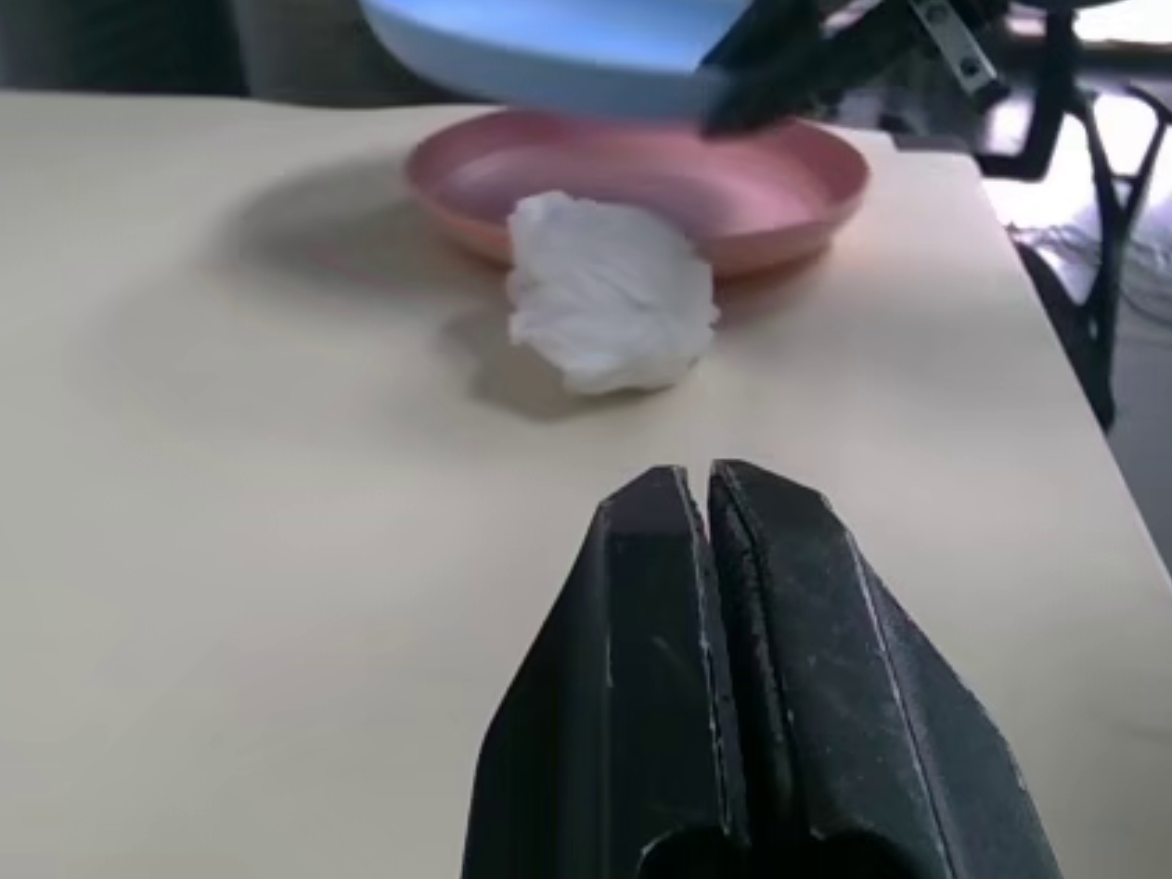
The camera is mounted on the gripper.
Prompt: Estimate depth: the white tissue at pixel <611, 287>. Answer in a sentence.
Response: The z-distance from the camera to the white tissue at pixel <611, 287> is 31.3 cm.

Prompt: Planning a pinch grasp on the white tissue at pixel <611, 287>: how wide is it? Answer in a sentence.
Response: A grasp on the white tissue at pixel <611, 287> requires a jaw opening of about 5.9 cm.

